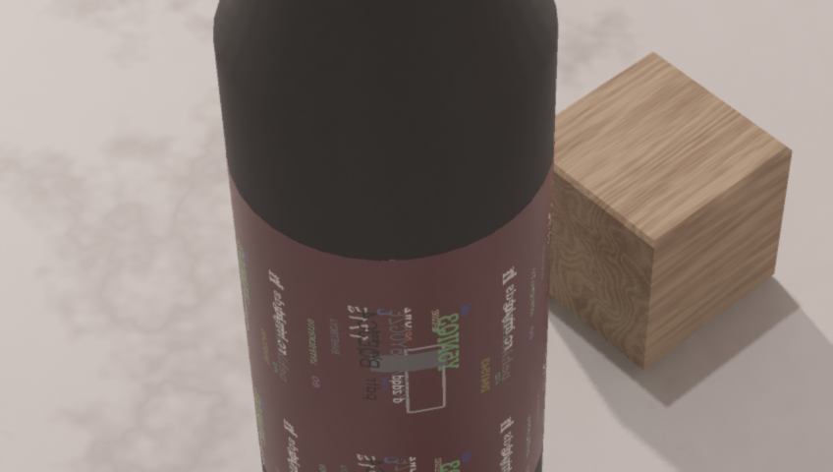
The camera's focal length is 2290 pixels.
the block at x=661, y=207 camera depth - 25.2 inches
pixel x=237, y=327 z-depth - 27.1 inches
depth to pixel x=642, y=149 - 25.8 inches
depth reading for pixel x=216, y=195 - 28.5 inches
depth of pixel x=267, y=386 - 22.3 inches
